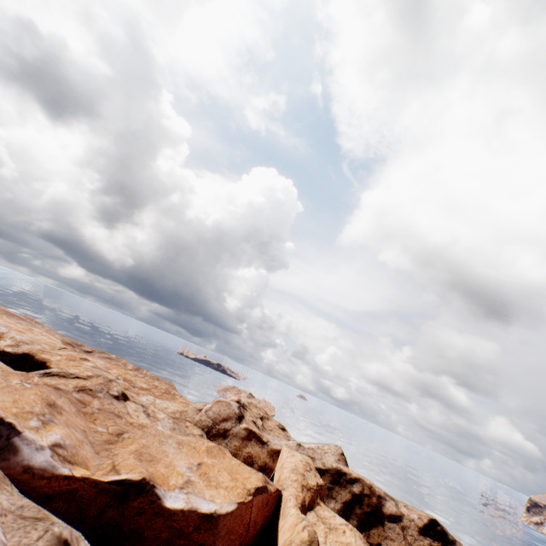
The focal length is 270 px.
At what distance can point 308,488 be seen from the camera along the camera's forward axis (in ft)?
94.4

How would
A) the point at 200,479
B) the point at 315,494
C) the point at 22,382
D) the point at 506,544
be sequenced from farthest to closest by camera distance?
1. the point at 506,544
2. the point at 315,494
3. the point at 200,479
4. the point at 22,382

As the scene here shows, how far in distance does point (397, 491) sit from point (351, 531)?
7325 centimetres

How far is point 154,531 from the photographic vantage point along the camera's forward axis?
17.2 meters

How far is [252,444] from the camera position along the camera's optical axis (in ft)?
128

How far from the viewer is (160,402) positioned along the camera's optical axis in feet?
146

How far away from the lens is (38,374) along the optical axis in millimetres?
24969

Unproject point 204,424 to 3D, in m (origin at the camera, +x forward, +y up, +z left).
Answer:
(41.34, -22.93, 10.40)

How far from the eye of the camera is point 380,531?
33750 millimetres

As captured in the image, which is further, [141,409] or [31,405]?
[141,409]

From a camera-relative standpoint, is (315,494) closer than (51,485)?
No

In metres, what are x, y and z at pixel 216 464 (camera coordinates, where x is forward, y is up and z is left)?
(25.22, -17.69, 5.24)

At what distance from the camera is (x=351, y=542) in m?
24.5

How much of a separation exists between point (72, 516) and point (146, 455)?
6.82 m

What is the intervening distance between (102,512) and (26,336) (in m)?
28.2

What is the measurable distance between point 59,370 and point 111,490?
15.6m

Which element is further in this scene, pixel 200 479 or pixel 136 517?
pixel 200 479

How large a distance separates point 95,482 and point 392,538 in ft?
120

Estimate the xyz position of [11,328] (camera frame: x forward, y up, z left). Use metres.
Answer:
(34.03, -6.97, 32.60)

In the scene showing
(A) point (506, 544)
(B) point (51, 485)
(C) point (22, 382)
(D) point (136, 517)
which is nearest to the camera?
(B) point (51, 485)

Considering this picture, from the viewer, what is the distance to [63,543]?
10445mm

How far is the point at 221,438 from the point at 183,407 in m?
10.4

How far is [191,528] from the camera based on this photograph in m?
17.8
